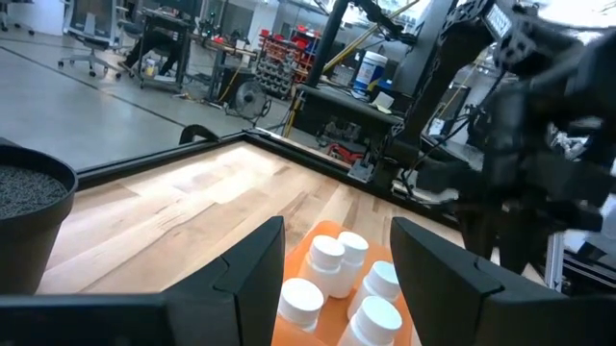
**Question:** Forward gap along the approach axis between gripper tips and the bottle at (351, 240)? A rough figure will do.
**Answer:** 213 mm.

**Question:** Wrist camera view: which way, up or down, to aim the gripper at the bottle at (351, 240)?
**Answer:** Down.

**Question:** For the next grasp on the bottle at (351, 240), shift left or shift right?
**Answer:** Right.

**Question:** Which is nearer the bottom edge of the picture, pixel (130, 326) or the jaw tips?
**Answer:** Pixel (130, 326).

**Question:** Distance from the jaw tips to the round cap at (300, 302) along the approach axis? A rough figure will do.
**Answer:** 96 mm.

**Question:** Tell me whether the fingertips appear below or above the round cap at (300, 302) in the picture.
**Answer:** Above.

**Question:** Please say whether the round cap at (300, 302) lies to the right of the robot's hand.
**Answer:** Nope.

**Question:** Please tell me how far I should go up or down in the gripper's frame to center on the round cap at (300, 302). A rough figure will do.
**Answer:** 118 mm down.

